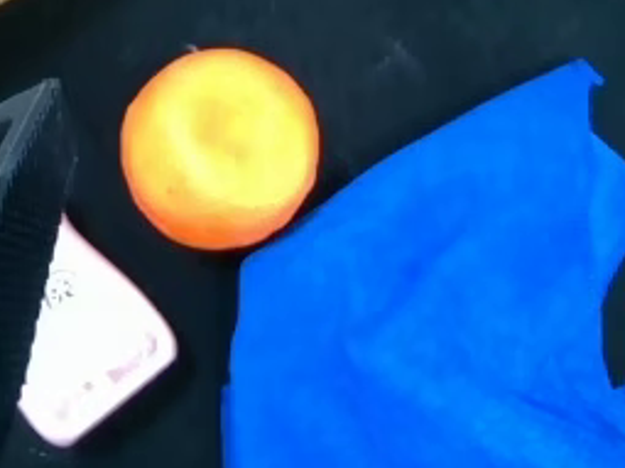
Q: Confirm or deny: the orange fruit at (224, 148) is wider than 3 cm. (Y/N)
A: Y.
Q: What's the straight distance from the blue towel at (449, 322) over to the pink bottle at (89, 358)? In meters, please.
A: It's about 0.127 m.
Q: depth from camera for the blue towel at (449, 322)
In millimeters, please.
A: I'd say 288 mm.
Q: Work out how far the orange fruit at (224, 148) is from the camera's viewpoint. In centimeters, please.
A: I'd estimate 27.7 cm.
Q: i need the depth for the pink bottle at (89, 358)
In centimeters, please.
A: I'd say 25.8 cm.
